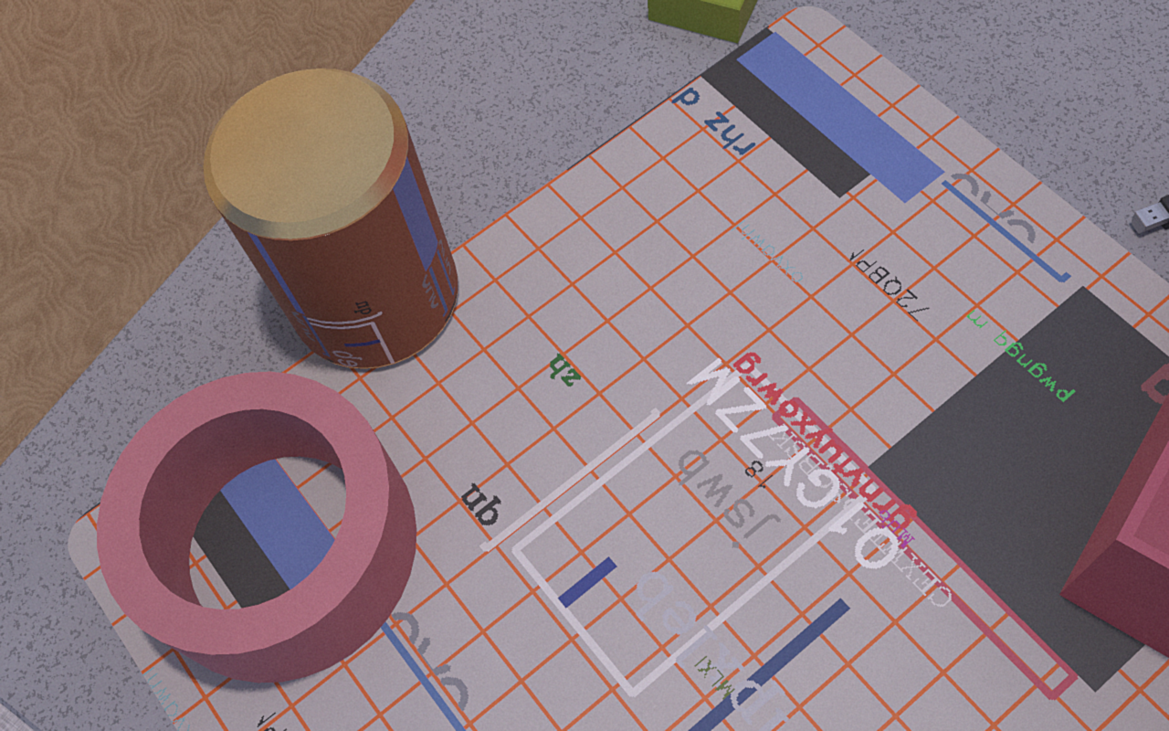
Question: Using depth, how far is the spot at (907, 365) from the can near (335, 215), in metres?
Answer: 0.235

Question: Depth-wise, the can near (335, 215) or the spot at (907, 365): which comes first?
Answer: can near (335, 215)

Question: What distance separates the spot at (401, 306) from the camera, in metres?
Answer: 0.467

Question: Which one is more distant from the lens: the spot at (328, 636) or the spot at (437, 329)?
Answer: spot at (437, 329)

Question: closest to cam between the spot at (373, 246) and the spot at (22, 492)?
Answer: spot at (373, 246)

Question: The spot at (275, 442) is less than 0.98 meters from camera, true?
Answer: yes

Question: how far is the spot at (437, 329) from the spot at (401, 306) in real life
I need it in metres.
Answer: 0.035

